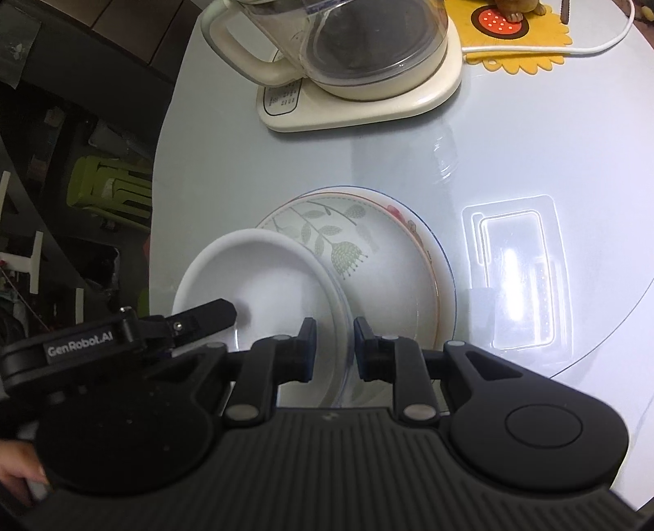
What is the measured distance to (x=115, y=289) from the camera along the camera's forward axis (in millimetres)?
1625

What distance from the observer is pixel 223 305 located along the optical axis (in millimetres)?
168

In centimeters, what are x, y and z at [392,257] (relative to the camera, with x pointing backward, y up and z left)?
(-22.0, -0.4, -4.4)

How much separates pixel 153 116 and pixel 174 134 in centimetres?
115.7

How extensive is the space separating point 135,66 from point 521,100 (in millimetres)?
1354

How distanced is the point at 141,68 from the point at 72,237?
3.822 ft

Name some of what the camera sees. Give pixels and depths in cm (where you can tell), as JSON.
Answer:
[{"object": "flower-rimmed plate", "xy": [413, 225], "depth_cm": 20.7}, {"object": "top plate", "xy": [368, 253], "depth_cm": 23.5}, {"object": "yellow flower coaster", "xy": [515, 36], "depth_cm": 22.3}, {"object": "glass kettle", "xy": [360, 44]}, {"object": "clear plastic tray", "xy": [515, 278]}, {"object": "clear glass dish", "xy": [343, 326]}]

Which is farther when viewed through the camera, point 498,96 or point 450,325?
point 498,96

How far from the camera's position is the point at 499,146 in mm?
227

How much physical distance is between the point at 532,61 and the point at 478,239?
207 millimetres

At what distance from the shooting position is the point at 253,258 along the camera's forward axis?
170 millimetres

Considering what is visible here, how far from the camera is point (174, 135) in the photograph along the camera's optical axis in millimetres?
452

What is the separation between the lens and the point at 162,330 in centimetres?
13.3

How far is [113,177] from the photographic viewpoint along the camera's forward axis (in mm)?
1203

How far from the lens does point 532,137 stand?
0.21 metres

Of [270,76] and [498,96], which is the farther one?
[270,76]

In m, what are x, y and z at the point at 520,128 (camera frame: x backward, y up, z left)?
(-0.219, 0.111, -0.170)

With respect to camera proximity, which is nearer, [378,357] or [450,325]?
[378,357]
